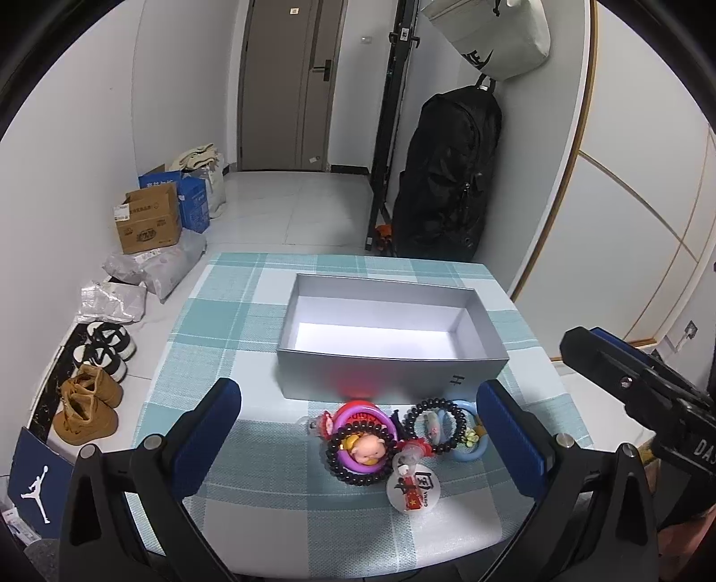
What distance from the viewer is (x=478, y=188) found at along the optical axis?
479mm

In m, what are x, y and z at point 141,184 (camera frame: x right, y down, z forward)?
(-1.007, -0.563, 0.896)

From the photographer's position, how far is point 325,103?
1880 millimetres

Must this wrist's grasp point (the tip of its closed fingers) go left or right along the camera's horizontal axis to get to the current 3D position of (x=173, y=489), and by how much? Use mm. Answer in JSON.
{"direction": "left", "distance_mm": 52}

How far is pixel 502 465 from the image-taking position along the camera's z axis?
0.182m

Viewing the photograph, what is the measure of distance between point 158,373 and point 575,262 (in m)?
0.716

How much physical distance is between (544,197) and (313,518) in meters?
0.530

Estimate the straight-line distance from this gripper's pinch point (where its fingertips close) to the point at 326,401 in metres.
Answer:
0.107

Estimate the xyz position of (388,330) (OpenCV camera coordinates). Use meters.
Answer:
(0.033, 0.028, 0.299)

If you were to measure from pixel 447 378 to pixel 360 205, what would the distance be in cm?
168.9

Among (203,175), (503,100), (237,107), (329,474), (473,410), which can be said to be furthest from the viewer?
(237,107)

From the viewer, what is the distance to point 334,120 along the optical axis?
78.49 inches

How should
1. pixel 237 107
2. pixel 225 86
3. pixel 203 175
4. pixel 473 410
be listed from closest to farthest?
pixel 473 410 < pixel 203 175 < pixel 225 86 < pixel 237 107

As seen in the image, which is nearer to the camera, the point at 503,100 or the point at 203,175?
the point at 503,100

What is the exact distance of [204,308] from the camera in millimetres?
286

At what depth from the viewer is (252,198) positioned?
1655mm

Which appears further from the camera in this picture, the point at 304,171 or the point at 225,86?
the point at 304,171

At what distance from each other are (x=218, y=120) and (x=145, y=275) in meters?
1.638

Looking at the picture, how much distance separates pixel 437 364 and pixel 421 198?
0.445 m

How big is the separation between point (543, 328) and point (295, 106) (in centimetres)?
239.9

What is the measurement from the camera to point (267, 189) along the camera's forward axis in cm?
182.5

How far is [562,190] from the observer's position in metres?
0.344

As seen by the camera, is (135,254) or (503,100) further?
(135,254)

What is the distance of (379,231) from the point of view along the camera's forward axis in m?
1.257

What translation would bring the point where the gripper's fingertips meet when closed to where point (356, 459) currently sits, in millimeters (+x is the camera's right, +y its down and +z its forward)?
(0, 74, 43)

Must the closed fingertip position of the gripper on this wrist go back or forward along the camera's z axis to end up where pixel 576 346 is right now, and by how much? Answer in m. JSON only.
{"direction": "back", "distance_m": 0.038}

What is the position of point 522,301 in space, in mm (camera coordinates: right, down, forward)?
(349, -8, 512)
